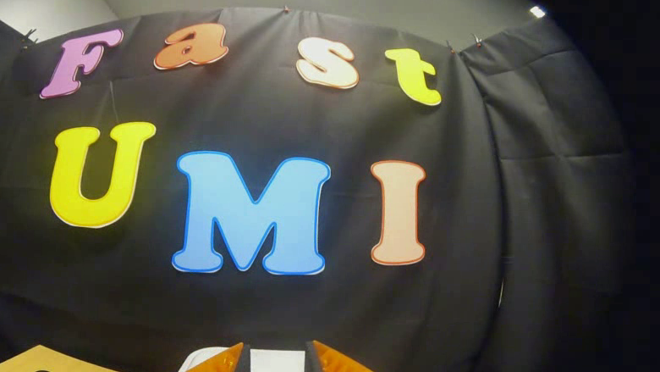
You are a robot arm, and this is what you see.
The z-distance from the camera to the black wall at <267, 308> is 53 centimetres.
Point <314, 272> appears at a camera distance of 58 centimetres.
From the look of it, point <399, 206> is 68 centimetres from the camera.
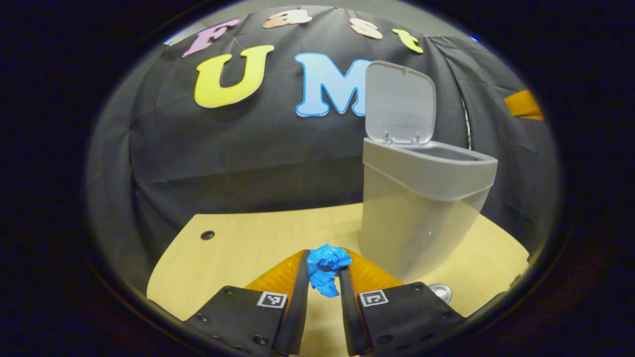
The z-distance from the camera to point <441, 231> is 16 centimetres.
The black cloth wall at <248, 158> appears at a camera distance of 54 centimetres.
From the look of it, point <259, 258> is 34 centimetres from the camera.
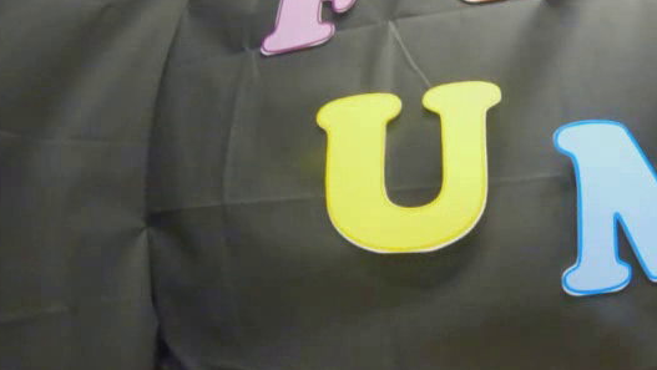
The z-distance from the camera to point <498, 329> is 58 centimetres.
Point <547, 257> appears at a camera distance of 56 centimetres.
From the look of it, point <247, 185> is 84 centimetres from the camera.
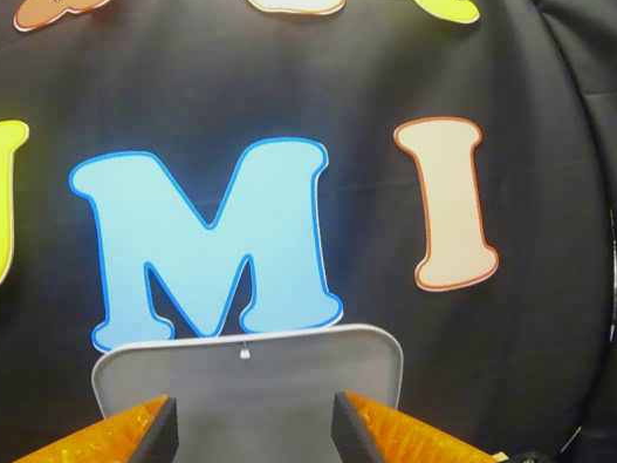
The z-distance from the camera to point <475, 163> is 56 centimetres.
Point <446, 135> appears at a camera distance of 54 centimetres.
From the look of it, point <169, 331> is 44 centimetres from the camera.
